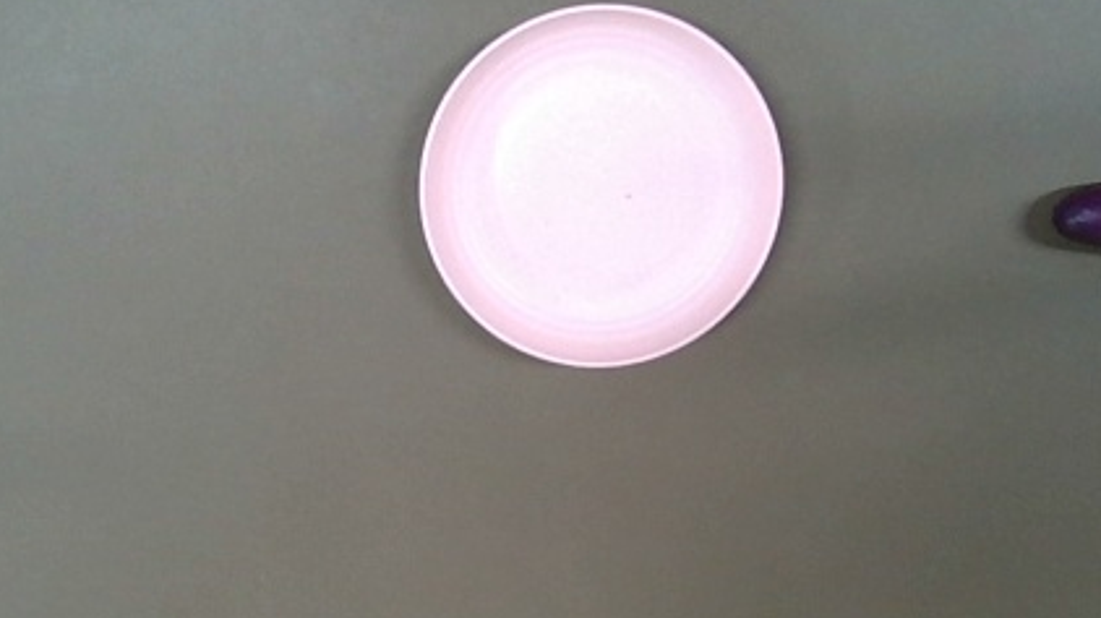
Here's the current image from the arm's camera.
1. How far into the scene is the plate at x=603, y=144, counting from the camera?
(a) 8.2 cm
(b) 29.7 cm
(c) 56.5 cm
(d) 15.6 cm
c
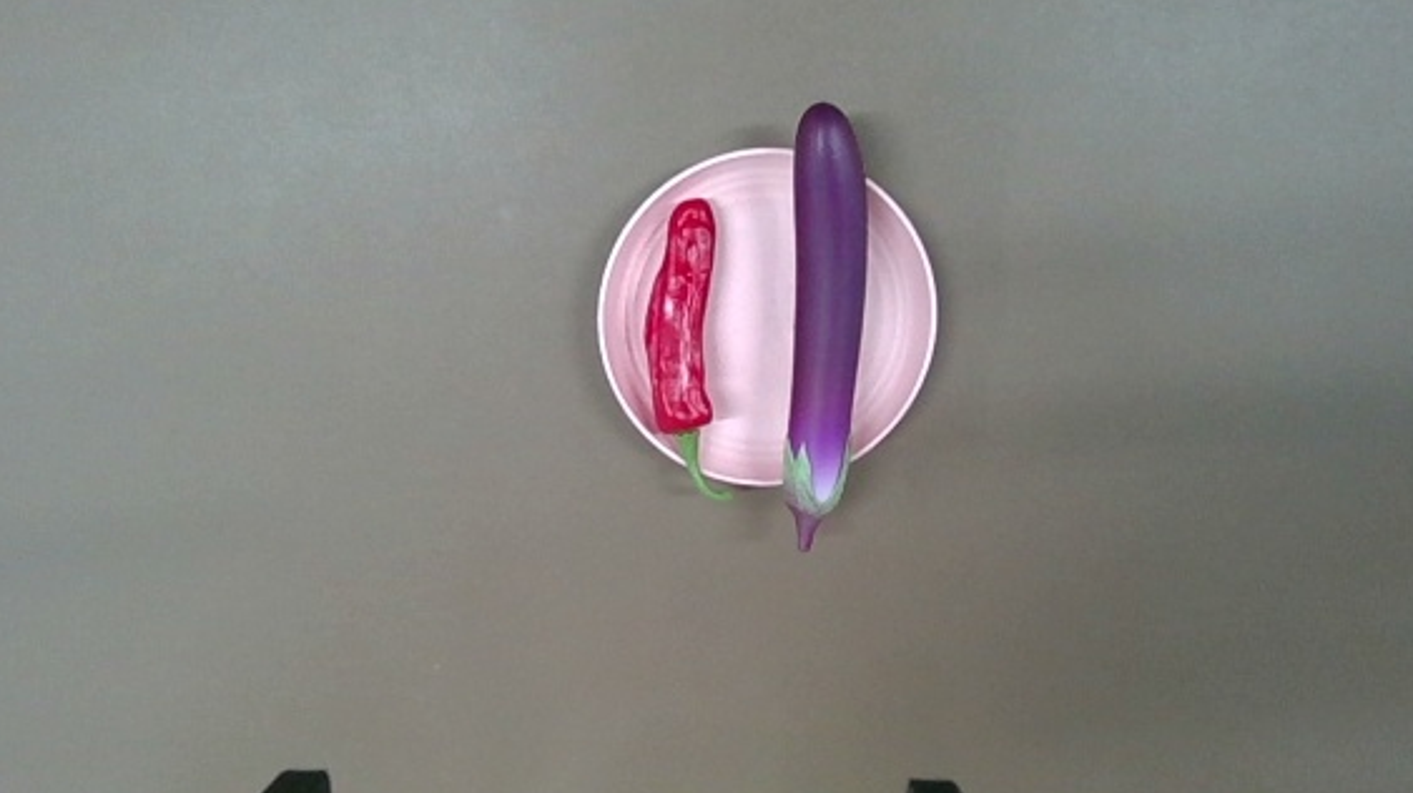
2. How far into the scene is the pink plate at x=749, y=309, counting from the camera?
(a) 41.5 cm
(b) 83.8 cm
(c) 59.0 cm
c
